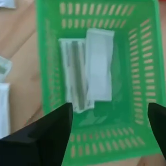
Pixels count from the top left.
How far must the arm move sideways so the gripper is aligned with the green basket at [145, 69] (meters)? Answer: 0.041 meters to the right
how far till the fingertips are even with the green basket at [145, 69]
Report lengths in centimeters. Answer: 6.2 centimeters
